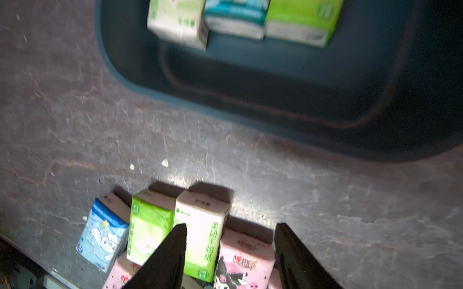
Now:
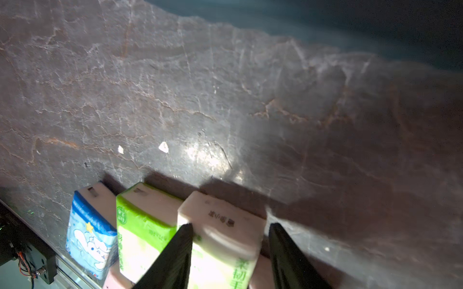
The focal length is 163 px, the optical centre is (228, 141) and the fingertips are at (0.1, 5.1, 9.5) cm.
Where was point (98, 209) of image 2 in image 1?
[113, 210]
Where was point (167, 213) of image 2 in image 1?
[168, 204]
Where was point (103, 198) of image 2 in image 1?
[115, 203]
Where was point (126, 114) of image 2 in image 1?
[140, 142]
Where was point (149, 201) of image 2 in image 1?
[155, 198]
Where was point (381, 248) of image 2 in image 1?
[288, 211]
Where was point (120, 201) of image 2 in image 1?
[135, 199]
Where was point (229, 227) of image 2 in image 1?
[207, 205]
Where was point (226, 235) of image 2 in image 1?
[205, 209]
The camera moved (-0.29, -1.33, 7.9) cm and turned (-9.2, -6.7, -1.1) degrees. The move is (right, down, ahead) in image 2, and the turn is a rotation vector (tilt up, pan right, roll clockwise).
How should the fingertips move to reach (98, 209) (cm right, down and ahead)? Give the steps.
In image 1: (113, 210)
Lens distortion: small
Corrected for the turn = (113, 210) rotated by (9.2, 6.7, 1.1) degrees = (143, 176)
Disparity in x = 143 - 98 = 45 px
Pixels from centre = 143 - 228 = -85 px
Depth = (focal length * move right - pixels from centre * move ahead) / disparity = (163 * (-0.29) - (-85) * 7.9) / 45 = (-47.27 - (-671.5)) / 45 = 624.23 / 45 = 13.9 cm
Right of the camera ≈ -11.1 cm
Down from the camera ≈ 5.5 cm
Offset = (right, down, depth) - fingertips = (-11.1, 5.5, 13.9) - (0.1, 5.1, 9.5) = (-11.2, 0.4, 4.4) cm
Is that point where the fingertips would close? no
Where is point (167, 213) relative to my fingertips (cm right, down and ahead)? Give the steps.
In image 1: (168, 204)
Lens distortion: small
Corrected for the turn = (168, 204) rotated by (9.2, 6.7, 1.1) degrees = (190, 173)
Disparity in y = 173 - 213 = -40 px
Pixels from centre = 173 - 141 = 32 px
Depth = (focal length * move down - pixels from centre * move ahead) / disparity = (163 * (-1.33) - 32 * 7.9) / (-40) = (-216.79 - 252.8) / (-40) = -469.59 / (-40) = 11.7 cm
Right of the camera ≈ -4.4 cm
Down from the camera ≈ 4.9 cm
Offset = (right, down, depth) - fingertips = (-4.4, 4.9, 11.7) - (0.1, 5.1, 9.5) = (-4.5, -0.2, 2.2) cm
Is that point where the fingertips would close? no
